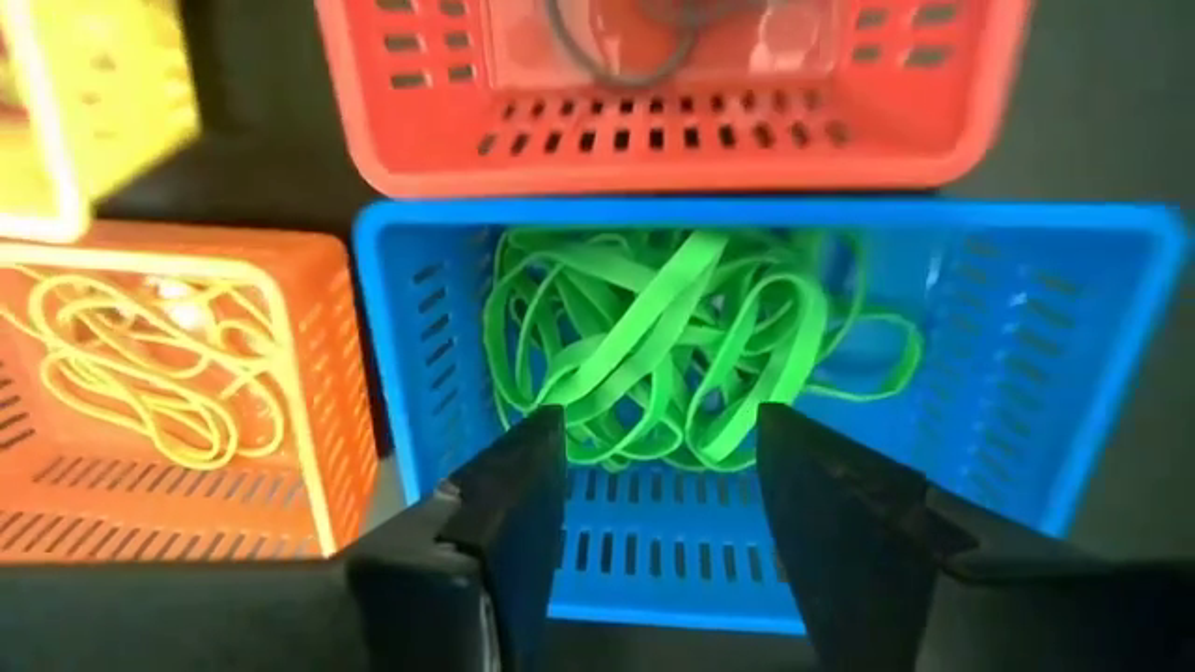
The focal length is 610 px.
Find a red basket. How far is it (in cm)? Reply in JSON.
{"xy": [478, 118], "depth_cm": 14.2}
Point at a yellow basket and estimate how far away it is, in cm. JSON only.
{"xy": [98, 94], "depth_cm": 12.6}
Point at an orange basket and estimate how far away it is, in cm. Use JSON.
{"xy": [114, 301], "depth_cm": 18.6}
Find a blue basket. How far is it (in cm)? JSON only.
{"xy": [1035, 282], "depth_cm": 13.5}
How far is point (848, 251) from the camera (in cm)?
16.5
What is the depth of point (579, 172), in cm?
11.1
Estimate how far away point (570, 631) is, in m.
0.245
